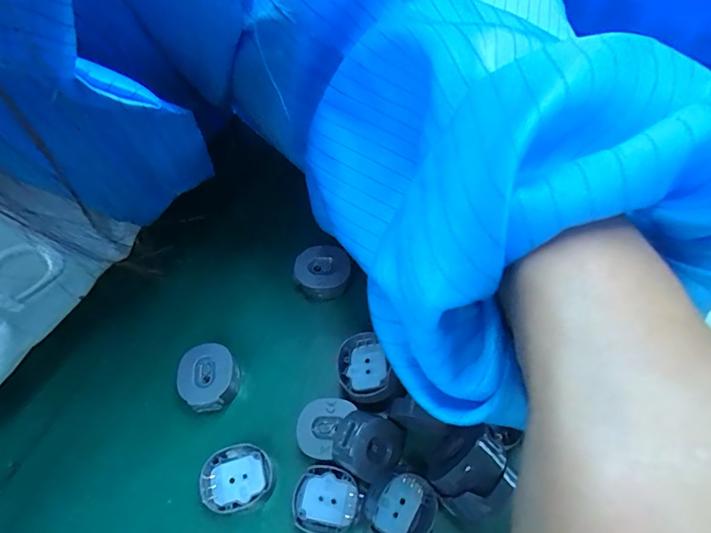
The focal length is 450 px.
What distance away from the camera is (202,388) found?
202 millimetres

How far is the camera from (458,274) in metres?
0.079

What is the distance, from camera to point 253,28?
14.8 cm

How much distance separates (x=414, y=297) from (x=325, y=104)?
96 mm

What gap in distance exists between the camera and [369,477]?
174 millimetres

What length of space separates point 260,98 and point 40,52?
0.251ft

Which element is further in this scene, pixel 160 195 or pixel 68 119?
pixel 160 195

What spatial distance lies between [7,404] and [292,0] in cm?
22.3

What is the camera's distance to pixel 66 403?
0.219 meters

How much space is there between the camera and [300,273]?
0.225 m

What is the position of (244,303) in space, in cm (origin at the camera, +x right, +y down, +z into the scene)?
(-5.8, 2.0, 23.5)

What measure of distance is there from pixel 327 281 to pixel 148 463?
0.115 m

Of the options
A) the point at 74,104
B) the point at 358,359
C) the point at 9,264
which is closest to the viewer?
the point at 74,104

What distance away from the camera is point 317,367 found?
0.220m

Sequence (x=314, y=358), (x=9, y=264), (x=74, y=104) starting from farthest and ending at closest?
1. (x=314, y=358)
2. (x=9, y=264)
3. (x=74, y=104)

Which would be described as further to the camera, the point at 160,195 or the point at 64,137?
the point at 160,195

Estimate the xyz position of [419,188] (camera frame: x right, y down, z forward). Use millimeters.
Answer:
(14, -17, 96)

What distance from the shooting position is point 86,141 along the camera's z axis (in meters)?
0.147

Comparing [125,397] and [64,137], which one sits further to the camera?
[125,397]

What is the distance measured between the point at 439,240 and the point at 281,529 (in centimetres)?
15.9

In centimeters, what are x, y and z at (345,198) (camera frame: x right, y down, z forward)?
(-0.3, -2.4, 15.7)

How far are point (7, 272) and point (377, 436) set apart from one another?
145mm

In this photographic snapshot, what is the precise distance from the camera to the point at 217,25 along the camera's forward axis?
15.1 centimetres
